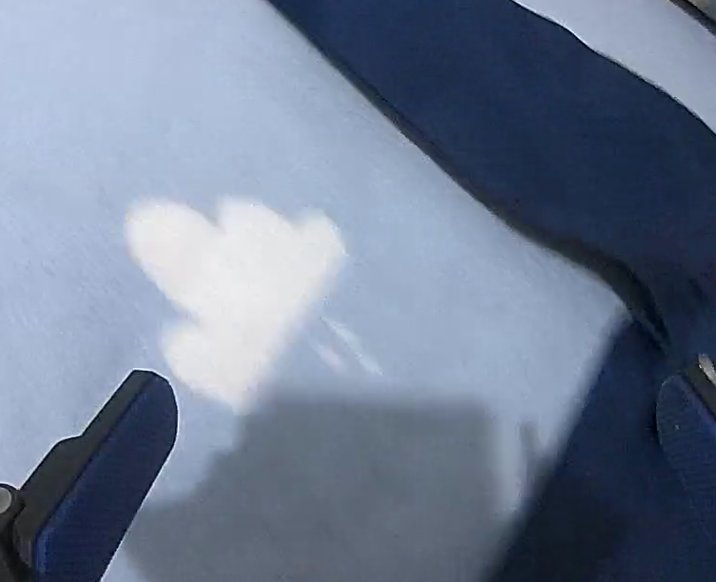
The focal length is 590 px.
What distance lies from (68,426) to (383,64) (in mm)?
214

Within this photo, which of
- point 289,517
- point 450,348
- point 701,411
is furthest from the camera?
point 450,348

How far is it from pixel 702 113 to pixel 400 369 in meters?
0.327

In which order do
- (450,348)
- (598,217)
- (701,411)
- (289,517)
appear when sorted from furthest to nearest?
1. (598,217)
2. (450,348)
3. (289,517)
4. (701,411)

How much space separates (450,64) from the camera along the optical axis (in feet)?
0.936

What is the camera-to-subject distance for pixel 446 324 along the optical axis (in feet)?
0.756

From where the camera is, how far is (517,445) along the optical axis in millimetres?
217

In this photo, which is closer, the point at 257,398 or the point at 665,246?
the point at 257,398

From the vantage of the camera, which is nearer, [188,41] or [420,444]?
[420,444]

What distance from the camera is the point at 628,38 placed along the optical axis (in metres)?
0.380

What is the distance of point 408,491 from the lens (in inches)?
7.76

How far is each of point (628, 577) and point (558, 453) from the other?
6.2 cm

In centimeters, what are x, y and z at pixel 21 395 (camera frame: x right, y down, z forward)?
(-10.9, 3.7, 16.7)

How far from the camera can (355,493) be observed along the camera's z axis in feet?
0.627

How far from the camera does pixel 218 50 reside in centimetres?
24.9

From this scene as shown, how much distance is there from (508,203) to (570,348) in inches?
2.85

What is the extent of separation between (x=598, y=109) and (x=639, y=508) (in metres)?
0.223

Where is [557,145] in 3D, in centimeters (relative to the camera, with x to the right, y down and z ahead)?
(10.4, -7.5, 28.8)

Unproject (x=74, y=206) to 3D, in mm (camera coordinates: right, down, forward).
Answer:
(-105, -28, 198)

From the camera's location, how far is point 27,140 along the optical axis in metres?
0.201

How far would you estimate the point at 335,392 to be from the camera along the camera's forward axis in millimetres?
204

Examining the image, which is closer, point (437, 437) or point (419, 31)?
point (437, 437)

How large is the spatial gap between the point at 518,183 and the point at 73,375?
209mm
